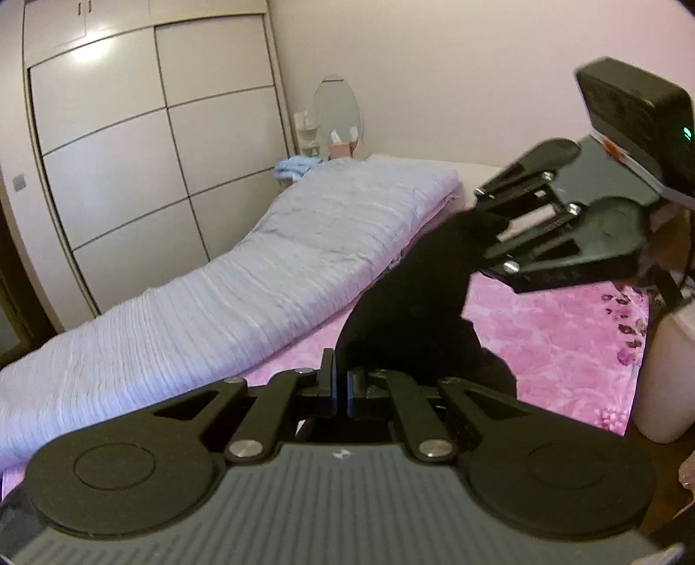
Which lies at a shorter distance from the camera: the spot at pixel (412, 221) or the spot at pixel (227, 94)?
A) the spot at pixel (227, 94) B) the spot at pixel (412, 221)
=> B
The spot at pixel (567, 68) from the spot at pixel (276, 156), distance?
A) 0.911 metres B) 0.449 metres C) 1.849 metres
=> C
Tell me how far into the scene the spot at pixel (447, 461) sits, measured from the camera.
A) 0.087 metres B) 0.061 metres
=> B
Measure the straight-line distance from the spot at pixel (227, 94) to the spot at pixel (375, 397).
A) 4.155 metres B) 2.197 metres
=> B
How far is the spot at pixel (447, 461) away from the spot at pixel (412, 221)?
A) 0.250 metres B) 0.512 metres C) 1.049 metres D) 2.150 metres
=> C
Relative to the camera, is the spot at pixel (567, 68) nearer than the spot at pixel (375, 397)?
A) No B) Yes
=> A
Estimate how far from the lens the spot at pixel (276, 156) is.
A) 0.970 metres B) 2.092 metres C) 0.450 metres D) 0.209 metres
=> B
Is the spot at pixel (249, 132) less than 1 metre from the camera?
A) No B) Yes
=> A
